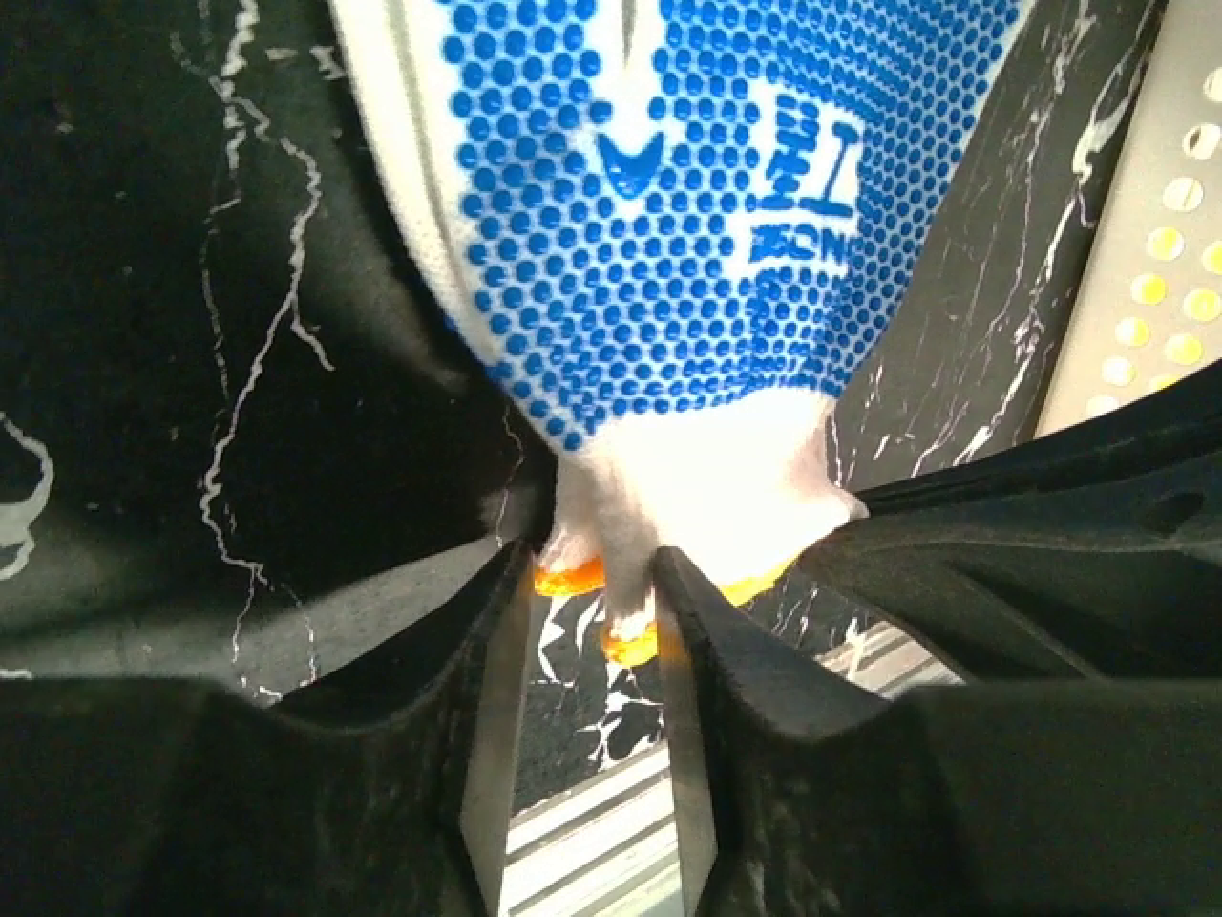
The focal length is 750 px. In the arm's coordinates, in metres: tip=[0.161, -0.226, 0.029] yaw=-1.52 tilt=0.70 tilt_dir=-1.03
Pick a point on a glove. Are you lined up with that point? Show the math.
Glove: pixel (663, 205)
Going straight down, the gripper lands at: (592, 559)
Offset right in the image: about 0.011 m
Offset up in the image: about 0.068 m
Image right, in the arm's axes = (cos(yaw), sin(yaw)) = (cos(-1.52), sin(-1.52)) = (0.051, -0.999)
Image up, in the arm's axes = (-sin(yaw), cos(yaw)) = (0.999, 0.051)
Move = offset right * image right + offset up * image up = 0.011 * (0.051, -0.999) + 0.068 * (0.999, 0.051) = (0.068, -0.008) m
Target = tip + move = (0.161, -0.226) + (0.068, -0.008) = (0.229, -0.234) m
Length of the move = sqrt(0.068^2 + (-0.008)^2) = 0.068 m
Lined up (within 0.02 m)? 0.068 >= 0.02, so no
